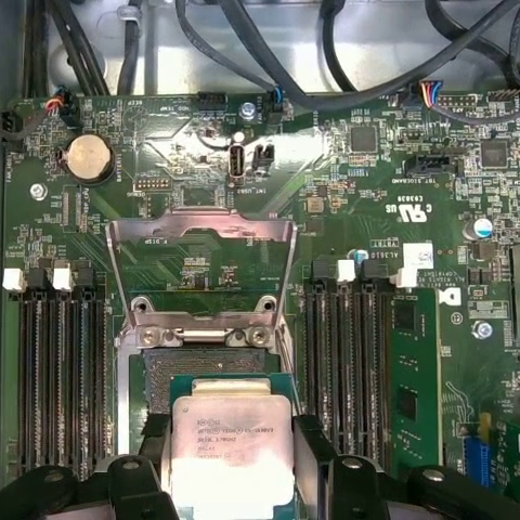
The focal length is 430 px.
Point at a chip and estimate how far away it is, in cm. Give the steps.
Pixel: (495, 148)
Opposite edges: (494, 140), (494, 168)
Apparent size = 168 - 140 = 28 px
Real size ≈ 1.3 cm
Depth = focal length × real size / apparent size = 430 × 1.3 / 28 = 20.0 cm
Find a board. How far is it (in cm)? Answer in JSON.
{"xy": [338, 178], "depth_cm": 19.1}
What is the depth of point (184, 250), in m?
0.190
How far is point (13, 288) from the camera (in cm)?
17.4
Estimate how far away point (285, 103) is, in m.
0.194
